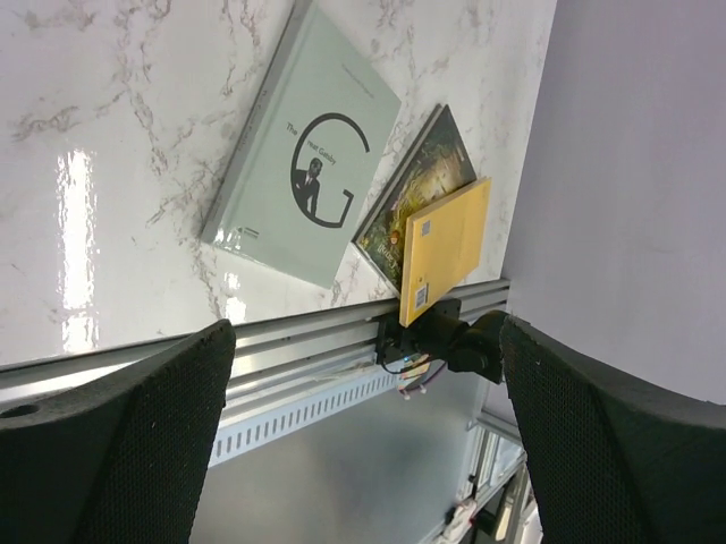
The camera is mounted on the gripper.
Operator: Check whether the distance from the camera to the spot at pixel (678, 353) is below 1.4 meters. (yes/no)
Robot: yes
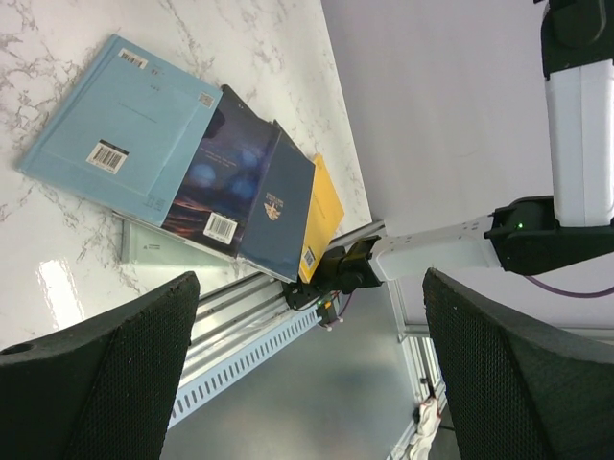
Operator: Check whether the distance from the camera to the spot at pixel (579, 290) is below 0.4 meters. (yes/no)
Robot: no
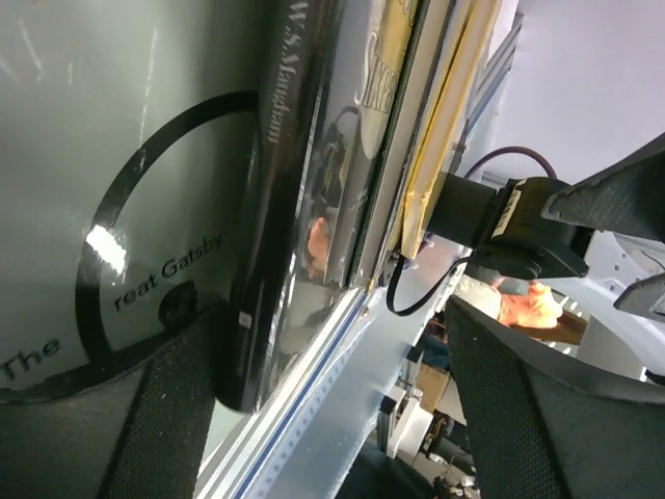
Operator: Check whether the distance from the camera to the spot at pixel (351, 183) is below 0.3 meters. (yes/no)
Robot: yes
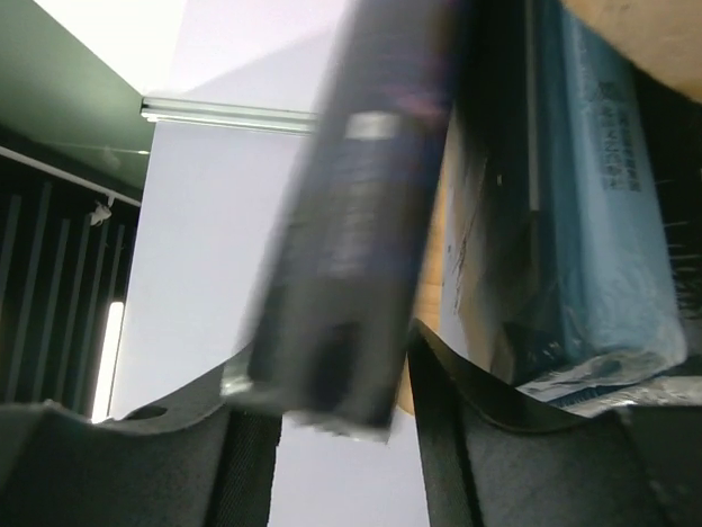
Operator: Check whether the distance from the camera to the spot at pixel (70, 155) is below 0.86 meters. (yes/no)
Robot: no
